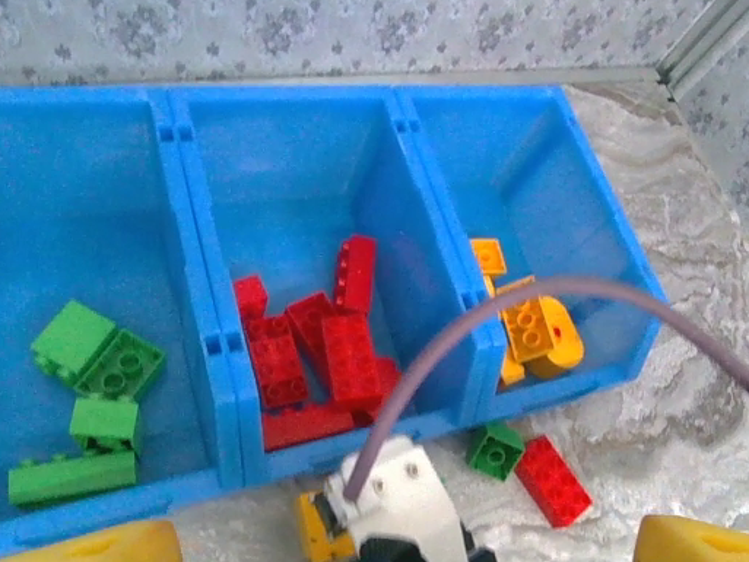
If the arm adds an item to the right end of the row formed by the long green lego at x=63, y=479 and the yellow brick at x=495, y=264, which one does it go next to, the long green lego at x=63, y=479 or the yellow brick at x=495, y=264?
the yellow brick
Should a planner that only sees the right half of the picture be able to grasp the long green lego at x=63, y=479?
no
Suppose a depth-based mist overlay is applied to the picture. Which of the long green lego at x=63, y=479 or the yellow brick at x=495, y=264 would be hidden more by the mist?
the yellow brick
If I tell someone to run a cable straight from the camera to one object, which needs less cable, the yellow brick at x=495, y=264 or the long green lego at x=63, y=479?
the long green lego
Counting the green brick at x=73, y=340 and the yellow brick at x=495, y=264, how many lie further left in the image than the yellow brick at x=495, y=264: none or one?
one
